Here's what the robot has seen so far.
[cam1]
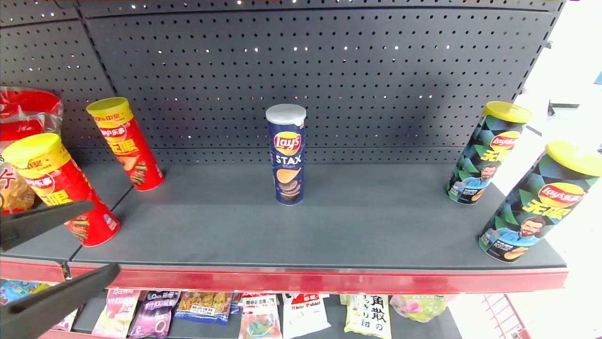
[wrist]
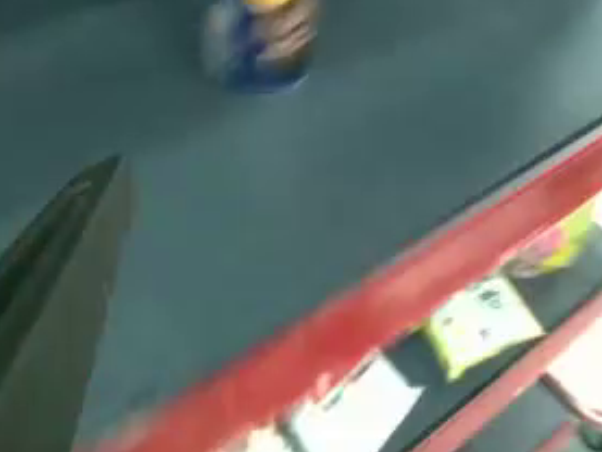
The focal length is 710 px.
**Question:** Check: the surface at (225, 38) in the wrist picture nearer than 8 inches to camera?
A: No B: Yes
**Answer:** A

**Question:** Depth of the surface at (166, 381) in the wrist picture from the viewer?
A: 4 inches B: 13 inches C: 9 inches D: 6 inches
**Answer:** B

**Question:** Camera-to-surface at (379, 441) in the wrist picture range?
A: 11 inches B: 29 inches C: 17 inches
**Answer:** B

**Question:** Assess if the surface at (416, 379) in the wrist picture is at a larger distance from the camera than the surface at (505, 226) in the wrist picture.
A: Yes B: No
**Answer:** A

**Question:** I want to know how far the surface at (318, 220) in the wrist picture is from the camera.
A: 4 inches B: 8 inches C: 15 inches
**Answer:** C

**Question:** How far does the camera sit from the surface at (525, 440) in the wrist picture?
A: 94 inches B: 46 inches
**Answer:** B

